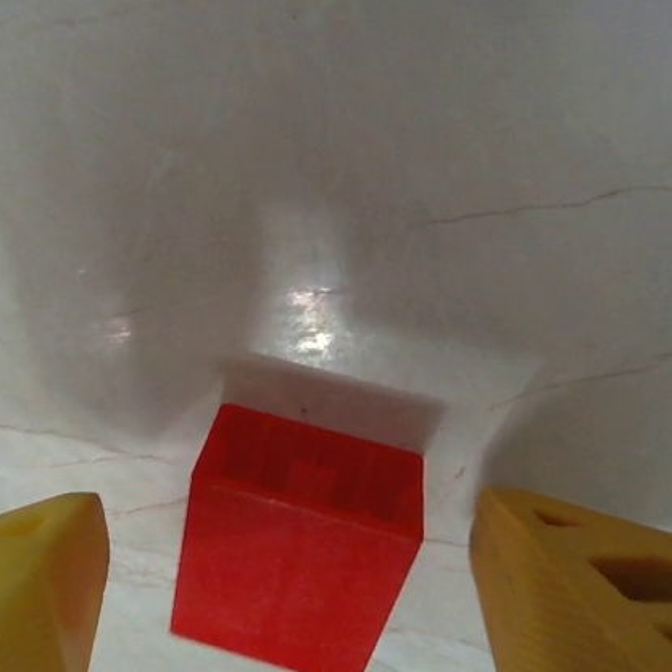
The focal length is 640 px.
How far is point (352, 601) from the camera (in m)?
0.090
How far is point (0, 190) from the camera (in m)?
0.086
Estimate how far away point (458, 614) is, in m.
0.109
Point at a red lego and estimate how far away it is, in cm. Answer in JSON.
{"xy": [302, 535], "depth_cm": 8.6}
